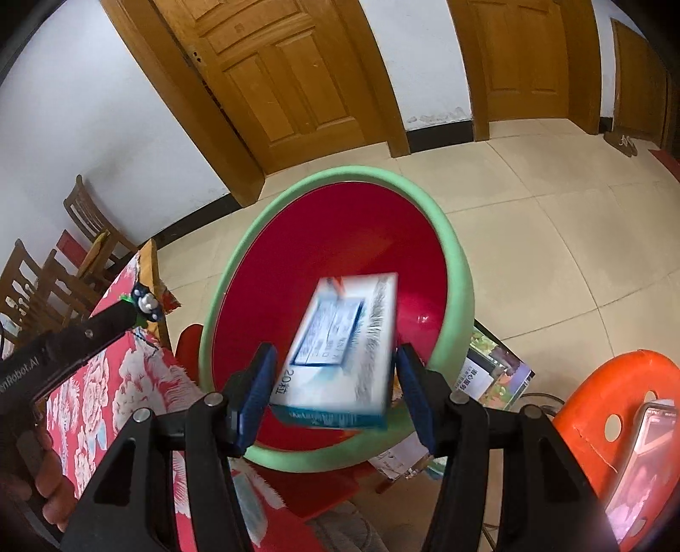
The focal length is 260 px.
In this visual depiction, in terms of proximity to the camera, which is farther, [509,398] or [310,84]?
[310,84]

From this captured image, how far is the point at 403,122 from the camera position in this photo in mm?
1027

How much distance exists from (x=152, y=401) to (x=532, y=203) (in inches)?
45.14

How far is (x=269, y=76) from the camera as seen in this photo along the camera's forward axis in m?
1.008

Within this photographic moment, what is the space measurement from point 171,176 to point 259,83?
28.63 inches

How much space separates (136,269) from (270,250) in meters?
0.233

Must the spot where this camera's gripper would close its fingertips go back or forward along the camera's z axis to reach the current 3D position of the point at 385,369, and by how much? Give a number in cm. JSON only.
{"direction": "back", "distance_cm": 2.7}

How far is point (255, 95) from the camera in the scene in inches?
43.34

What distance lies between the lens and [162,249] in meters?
1.654

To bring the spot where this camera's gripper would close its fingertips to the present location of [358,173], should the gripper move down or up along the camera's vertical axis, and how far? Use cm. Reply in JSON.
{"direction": "up", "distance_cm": 12.8}

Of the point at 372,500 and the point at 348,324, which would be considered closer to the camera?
the point at 348,324

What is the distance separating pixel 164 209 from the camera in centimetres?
140.2

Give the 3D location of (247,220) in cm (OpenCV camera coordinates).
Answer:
(-49.0, -33.4, 134.1)

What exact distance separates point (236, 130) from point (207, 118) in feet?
0.797

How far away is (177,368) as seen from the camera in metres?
0.175

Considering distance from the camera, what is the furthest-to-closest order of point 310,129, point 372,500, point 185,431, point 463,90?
point 310,129 > point 463,90 > point 372,500 > point 185,431

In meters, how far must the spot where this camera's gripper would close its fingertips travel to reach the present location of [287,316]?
0.211

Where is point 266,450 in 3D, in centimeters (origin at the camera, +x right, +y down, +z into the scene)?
(-4.3, 10.3, 13.2)

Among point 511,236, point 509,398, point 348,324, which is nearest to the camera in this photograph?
point 348,324

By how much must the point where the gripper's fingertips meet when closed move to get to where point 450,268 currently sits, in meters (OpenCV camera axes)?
(0.063, -0.044, 0.008)

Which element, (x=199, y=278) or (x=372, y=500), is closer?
(x=372, y=500)

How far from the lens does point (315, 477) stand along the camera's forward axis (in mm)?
227

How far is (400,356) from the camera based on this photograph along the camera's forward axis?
4.12 inches

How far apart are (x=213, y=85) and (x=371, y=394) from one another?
5.288 ft

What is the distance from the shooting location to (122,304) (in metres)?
0.121

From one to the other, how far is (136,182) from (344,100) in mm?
1344

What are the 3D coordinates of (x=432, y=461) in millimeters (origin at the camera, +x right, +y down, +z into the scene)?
(136, 256, 291)
